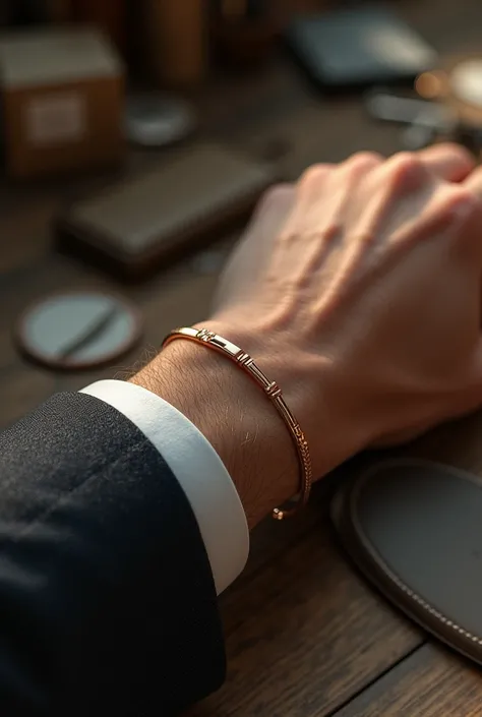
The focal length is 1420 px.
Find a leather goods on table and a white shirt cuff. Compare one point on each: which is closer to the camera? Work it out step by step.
Leather goods on table: pixel (164, 210), depth ≈ 67.0 cm
White shirt cuff: pixel (188, 474), depth ≈ 46.7 cm
Comparison: 46.7 < 67.0
Closer: white shirt cuff
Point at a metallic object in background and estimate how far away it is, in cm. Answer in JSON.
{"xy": [78, 330], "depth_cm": 61.9}
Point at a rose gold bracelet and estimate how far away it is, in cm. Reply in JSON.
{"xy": [270, 394], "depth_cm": 51.5}
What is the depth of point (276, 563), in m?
0.529
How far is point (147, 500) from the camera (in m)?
0.457
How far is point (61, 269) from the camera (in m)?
0.666
